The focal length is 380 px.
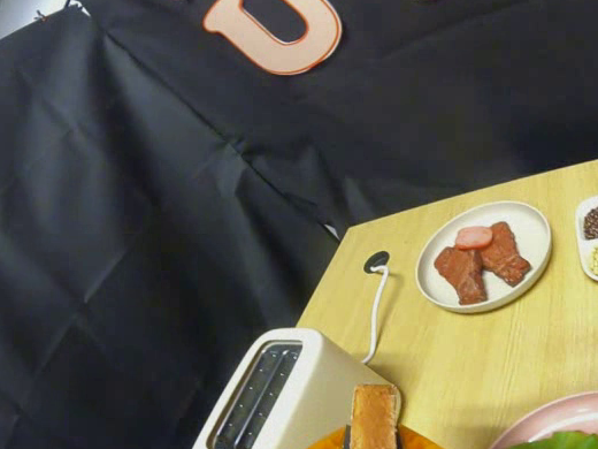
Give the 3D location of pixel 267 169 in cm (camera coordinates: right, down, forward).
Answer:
(-9.7, -18.6, 111.2)

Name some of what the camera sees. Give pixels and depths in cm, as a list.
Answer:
- bread slice [376,444]: 10.3 cm

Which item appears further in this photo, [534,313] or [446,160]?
[446,160]

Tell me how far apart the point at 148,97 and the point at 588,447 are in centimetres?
125.2

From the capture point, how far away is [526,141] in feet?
2.06

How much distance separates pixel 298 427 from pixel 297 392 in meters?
0.04

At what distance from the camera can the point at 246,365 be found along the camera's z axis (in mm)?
374

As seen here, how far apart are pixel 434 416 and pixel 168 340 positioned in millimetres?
755

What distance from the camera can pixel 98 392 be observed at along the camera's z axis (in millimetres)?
757

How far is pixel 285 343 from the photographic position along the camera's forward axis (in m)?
0.35

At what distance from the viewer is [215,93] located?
1.01 meters

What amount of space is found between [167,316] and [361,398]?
0.90 metres

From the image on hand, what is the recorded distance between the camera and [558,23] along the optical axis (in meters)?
0.42

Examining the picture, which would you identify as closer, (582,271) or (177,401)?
(582,271)

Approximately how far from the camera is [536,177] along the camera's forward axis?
561 mm

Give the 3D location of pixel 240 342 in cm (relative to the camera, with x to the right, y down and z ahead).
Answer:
(-17.5, 37.3, 101.6)

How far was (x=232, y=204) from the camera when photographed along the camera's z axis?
107.6cm

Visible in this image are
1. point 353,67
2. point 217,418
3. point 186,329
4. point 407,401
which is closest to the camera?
point 217,418
